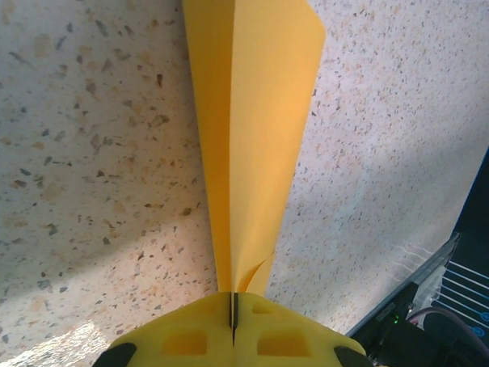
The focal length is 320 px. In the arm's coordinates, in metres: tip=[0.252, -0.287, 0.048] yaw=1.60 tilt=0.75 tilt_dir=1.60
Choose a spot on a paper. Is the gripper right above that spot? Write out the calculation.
Paper: at (256, 48)
Where the gripper would land: (164, 250)
Error right in the picture ≈ 0.039 m
Error up in the picture ≈ 0.069 m
Picture right, in the arm's axes = (cos(yaw), sin(yaw)) = (cos(1.60), sin(1.60)) = (-0.029, 1.000)
Picture up, in the arm's axes = (-sin(yaw), cos(yaw)) = (-1.000, -0.029)
Move = error right * picture right + error up * picture up = 0.039 * (-0.029, 1.000) + 0.069 * (-1.000, -0.029) = (-0.070, 0.037) m
Target = tip + move = (0.252, -0.287) + (-0.070, 0.037) = (0.182, -0.250) m
Distance to move = sqrt((-0.070)^2 + 0.037^2) = 0.079 m
Lined up (within 0.02 m)? 0.079 >= 0.02, so no
